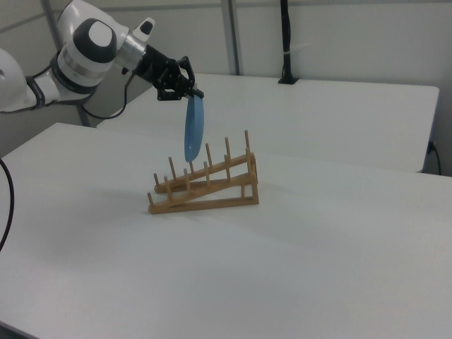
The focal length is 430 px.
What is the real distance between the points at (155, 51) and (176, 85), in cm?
9.8
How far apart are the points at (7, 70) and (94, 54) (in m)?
0.200
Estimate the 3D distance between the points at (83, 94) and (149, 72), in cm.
15.7
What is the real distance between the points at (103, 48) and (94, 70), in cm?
5.0
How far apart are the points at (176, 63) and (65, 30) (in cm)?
25.1
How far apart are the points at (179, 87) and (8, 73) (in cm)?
43.1
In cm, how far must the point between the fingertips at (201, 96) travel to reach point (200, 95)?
1.4
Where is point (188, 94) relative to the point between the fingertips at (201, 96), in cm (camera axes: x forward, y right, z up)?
-1.4, -3.1, 0.1
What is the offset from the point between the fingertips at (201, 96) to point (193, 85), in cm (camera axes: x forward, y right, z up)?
-2.7, -1.9, 2.3
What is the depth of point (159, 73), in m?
0.992
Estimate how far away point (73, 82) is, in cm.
89.0
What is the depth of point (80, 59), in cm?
85.0
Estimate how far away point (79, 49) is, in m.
0.842
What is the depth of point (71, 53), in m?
0.852
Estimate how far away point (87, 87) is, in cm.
91.1
